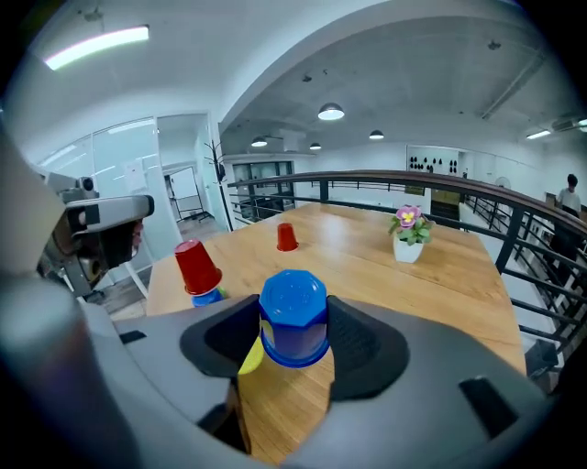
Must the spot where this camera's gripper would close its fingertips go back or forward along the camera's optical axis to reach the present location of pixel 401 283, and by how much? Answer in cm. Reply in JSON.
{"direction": "forward", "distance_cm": 15.0}

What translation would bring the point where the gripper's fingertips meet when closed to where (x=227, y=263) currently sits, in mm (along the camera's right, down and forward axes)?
(-202, 49, 296)

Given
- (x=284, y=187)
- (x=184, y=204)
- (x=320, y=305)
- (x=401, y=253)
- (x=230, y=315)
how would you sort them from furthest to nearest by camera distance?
(x=284, y=187), (x=184, y=204), (x=401, y=253), (x=320, y=305), (x=230, y=315)

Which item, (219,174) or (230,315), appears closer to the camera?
(230,315)

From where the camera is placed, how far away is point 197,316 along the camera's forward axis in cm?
5.4

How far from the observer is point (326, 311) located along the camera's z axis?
0.084 meters

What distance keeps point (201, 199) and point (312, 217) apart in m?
4.592

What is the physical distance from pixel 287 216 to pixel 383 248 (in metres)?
0.502

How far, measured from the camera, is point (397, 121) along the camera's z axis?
344.7cm

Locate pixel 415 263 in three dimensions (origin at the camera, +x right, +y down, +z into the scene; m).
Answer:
(0.330, 0.089, 0.301)

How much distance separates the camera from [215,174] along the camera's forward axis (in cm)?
212.9

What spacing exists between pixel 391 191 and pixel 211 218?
638.9 centimetres

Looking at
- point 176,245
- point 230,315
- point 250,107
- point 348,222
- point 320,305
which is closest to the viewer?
point 230,315

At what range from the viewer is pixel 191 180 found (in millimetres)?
3585

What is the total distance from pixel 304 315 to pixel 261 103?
16.079ft

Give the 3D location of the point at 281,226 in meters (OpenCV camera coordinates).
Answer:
(-0.040, -0.012, 0.427)

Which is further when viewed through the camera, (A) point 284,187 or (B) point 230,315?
(A) point 284,187

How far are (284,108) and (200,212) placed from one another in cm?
443.6

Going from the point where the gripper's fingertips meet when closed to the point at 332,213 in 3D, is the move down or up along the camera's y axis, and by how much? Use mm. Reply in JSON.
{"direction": "up", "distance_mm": 142}

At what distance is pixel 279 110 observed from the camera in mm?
3674

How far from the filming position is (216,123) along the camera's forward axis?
1884 millimetres

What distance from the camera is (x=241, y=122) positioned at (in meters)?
3.993

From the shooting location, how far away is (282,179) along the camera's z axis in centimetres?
135.5

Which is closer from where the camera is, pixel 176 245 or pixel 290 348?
pixel 290 348

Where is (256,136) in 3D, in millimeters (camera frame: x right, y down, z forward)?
(-1463, -3664, 4691)

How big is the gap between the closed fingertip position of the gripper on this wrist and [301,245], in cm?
35.2

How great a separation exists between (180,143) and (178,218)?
251.6cm
